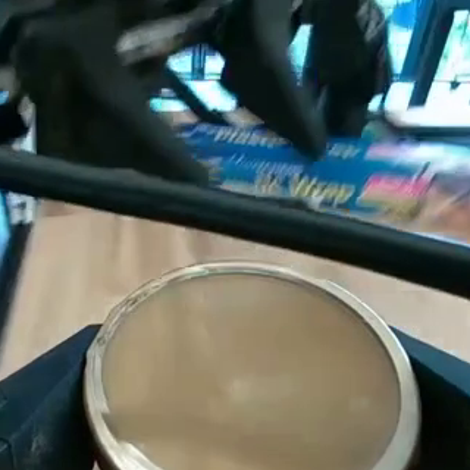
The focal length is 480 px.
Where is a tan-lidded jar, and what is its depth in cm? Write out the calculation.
Location: (247, 385)
Edges: (82, 393), (417, 393)
Apparent size = 417 - 82 = 335 px
True size ≈ 5.6 cm
Distance from the camera = focal length * true size / apparent size = 480 * 5.6 / 335 = 8.0 cm
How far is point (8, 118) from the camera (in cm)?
19.0
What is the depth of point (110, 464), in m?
0.072
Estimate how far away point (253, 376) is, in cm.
8.6
